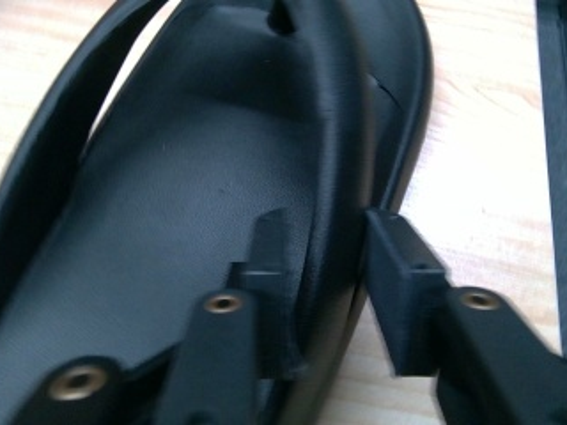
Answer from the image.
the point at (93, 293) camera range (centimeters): 11.3
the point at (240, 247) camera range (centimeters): 12.4
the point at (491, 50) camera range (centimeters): 18.8
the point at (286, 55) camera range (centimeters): 16.9
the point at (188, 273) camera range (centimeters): 11.8
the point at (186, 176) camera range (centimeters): 14.0
